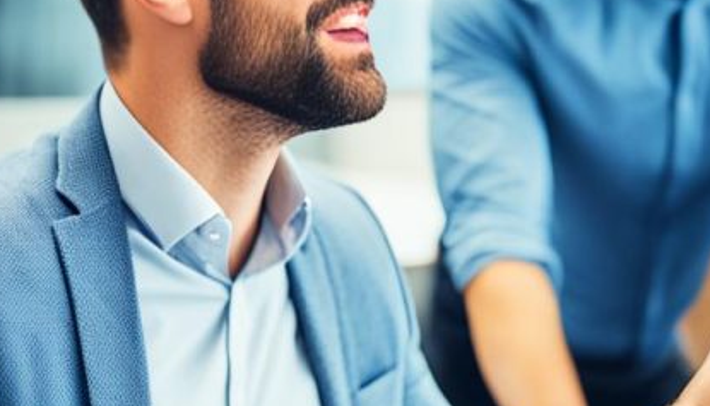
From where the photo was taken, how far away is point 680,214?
2648 millimetres

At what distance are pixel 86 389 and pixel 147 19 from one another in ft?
1.14

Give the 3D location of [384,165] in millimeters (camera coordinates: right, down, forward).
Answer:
(89, -114, 5626)

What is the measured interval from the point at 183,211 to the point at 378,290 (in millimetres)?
238

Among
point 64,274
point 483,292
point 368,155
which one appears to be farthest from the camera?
point 368,155

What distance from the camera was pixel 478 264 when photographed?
236 centimetres

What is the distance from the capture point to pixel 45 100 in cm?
523

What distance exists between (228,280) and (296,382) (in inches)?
4.3

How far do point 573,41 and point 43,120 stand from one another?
2.91m

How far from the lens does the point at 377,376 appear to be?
1.67m

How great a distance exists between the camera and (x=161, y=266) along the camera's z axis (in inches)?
61.7

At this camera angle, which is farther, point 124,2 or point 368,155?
point 368,155

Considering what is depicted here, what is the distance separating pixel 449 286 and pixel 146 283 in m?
1.14

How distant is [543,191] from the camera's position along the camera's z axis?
246cm

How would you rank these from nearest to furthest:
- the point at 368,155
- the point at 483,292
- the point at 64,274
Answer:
the point at 64,274, the point at 483,292, the point at 368,155

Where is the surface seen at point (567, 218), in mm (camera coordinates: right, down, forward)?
(305, 22, 2660)

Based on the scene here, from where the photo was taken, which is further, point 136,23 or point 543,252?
point 543,252

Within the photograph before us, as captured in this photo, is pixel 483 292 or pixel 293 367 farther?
pixel 483 292

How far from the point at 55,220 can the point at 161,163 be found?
0.37 feet

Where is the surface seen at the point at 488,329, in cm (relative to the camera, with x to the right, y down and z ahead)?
(17, 16, 234)

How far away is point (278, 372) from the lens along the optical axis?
161cm

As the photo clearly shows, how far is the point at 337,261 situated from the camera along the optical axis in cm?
170

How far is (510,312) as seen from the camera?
2.31 metres
